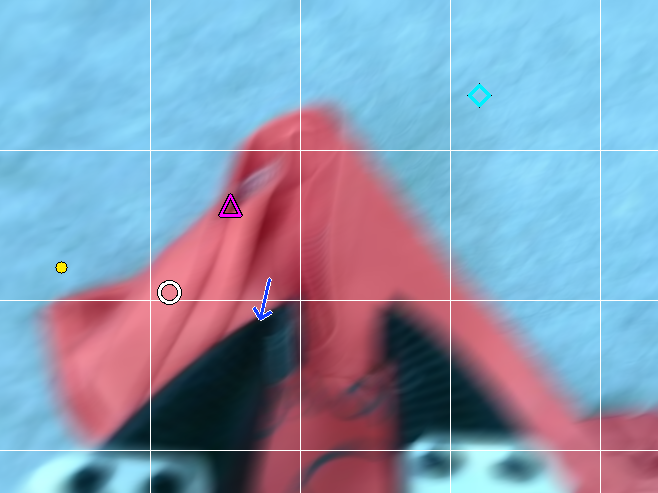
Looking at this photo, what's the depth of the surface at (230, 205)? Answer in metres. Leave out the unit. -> 0.136
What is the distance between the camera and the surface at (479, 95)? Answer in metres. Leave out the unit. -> 0.175
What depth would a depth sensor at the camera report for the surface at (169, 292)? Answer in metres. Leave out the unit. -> 0.120
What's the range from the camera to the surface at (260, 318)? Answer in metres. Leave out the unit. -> 0.121
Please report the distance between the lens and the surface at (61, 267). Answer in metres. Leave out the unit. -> 0.130
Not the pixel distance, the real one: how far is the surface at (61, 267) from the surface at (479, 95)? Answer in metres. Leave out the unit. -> 0.152
